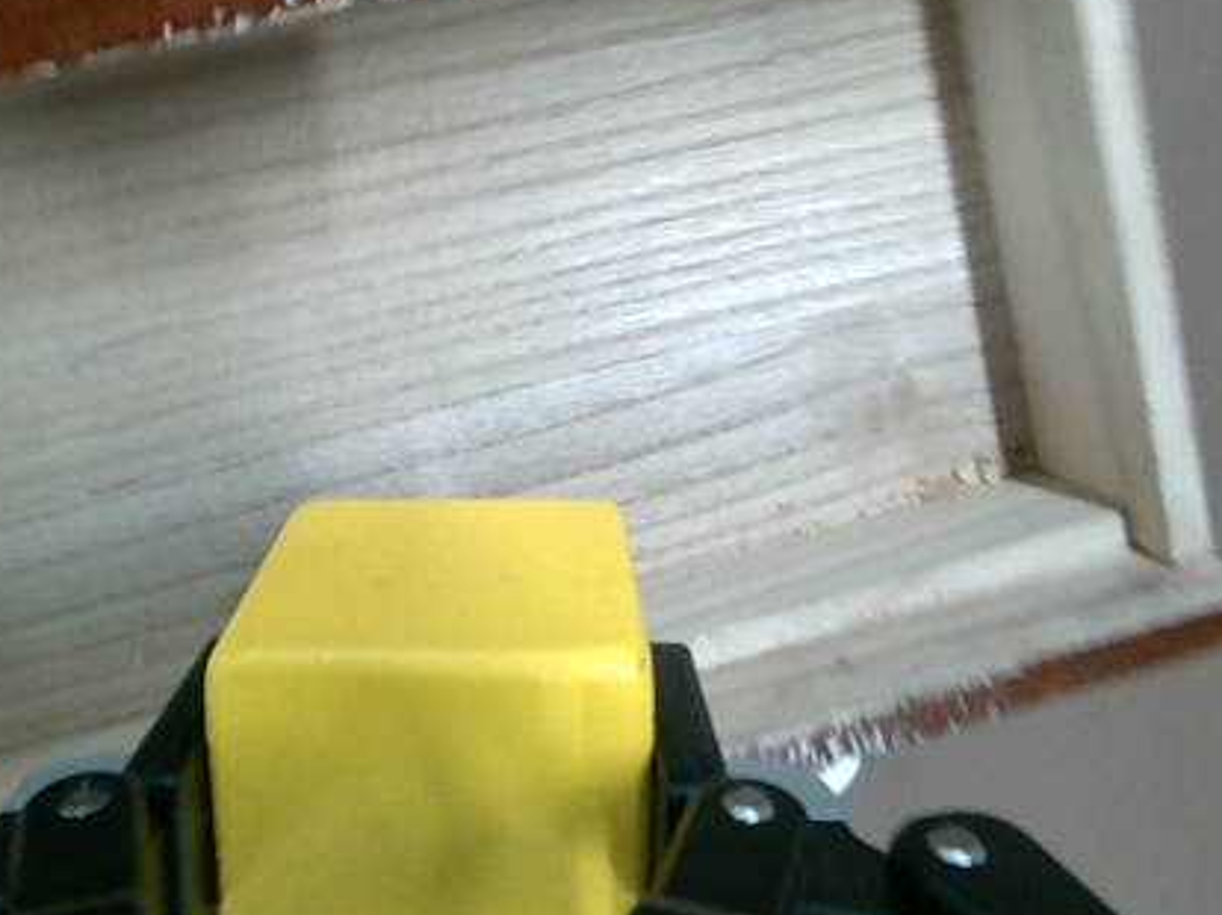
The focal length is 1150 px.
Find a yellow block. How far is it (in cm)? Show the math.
Position in the image: (426, 671)
Edge pixels: (211, 748), (650, 748)
Size in pixels = 650 − 211 = 439 px
Actual size ≈ 4.9 cm
Depth = focal length × actual size ÷ size in pixels = 1150 × 4.9 ÷ 439 = 12.8 cm
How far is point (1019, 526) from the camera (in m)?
0.265
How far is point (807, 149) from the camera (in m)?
0.282
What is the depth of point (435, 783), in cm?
12.6
